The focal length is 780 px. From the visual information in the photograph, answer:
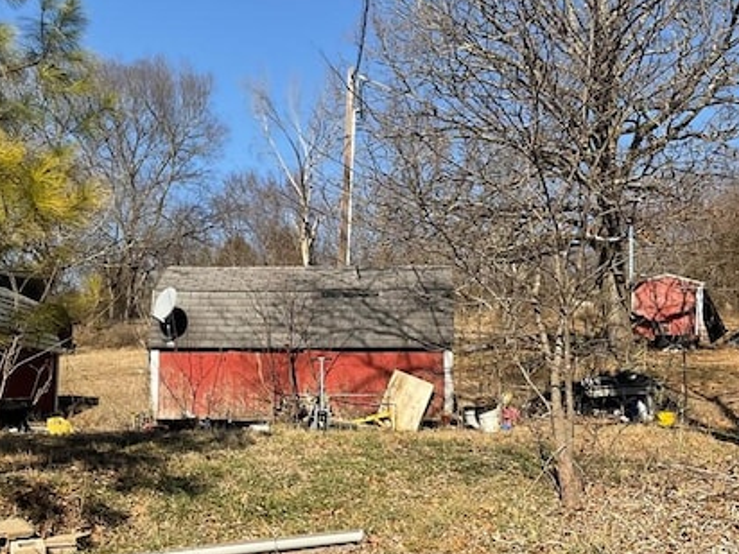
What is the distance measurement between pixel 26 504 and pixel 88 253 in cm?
203

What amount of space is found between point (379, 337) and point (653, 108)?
6.12m

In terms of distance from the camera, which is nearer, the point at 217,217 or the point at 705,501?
the point at 705,501

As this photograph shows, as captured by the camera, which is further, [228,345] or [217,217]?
[217,217]

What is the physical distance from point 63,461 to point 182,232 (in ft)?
96.4

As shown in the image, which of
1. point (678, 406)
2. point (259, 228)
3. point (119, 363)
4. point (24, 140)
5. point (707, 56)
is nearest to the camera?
point (24, 140)

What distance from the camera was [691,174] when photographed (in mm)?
9477

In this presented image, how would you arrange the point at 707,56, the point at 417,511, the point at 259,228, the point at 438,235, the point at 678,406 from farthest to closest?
1. the point at 259,228
2. the point at 678,406
3. the point at 707,56
4. the point at 438,235
5. the point at 417,511

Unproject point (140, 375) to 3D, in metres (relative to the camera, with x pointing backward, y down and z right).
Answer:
(-21.09, 2.71, -6.29)

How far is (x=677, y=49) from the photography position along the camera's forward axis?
9.65 m

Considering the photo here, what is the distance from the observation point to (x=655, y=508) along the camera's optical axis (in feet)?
17.7

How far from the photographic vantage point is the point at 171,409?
13962 mm

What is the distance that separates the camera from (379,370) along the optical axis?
14099 millimetres

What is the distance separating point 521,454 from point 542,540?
11.9 ft

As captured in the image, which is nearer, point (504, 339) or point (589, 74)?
point (589, 74)

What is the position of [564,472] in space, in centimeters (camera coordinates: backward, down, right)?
(-583, 147, 146)

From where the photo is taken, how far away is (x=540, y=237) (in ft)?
20.0

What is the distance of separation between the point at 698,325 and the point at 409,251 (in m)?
17.2

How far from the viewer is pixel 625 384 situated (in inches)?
533

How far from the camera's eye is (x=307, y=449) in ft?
28.9

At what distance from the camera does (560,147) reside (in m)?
6.45

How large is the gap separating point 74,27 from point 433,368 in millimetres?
9662

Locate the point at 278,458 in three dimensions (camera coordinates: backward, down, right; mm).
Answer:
(-8176, 1934, -968)
